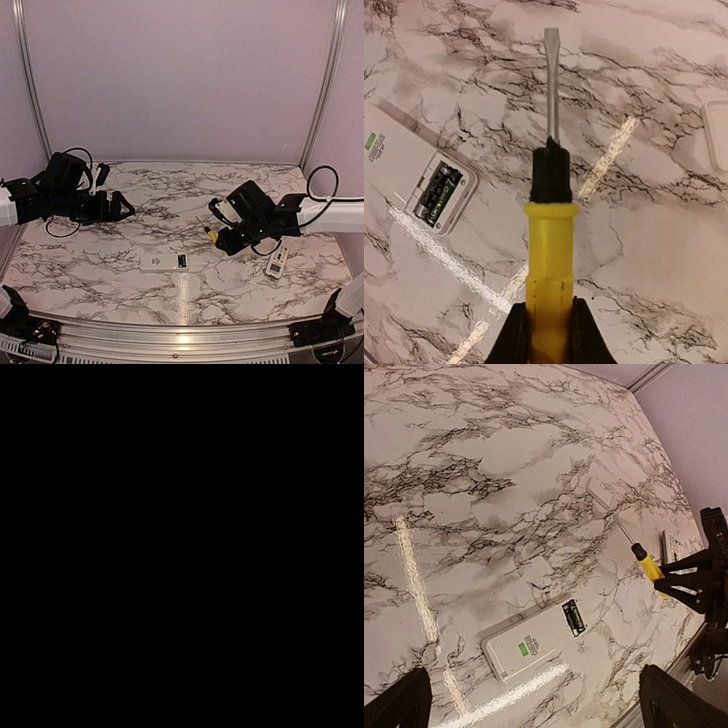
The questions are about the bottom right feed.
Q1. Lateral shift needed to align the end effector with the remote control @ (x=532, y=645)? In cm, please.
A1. 0.2cm to the left

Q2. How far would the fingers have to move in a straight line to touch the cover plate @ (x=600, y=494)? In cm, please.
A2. 37.9cm

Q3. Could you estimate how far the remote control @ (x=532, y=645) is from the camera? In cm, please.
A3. 27.1cm

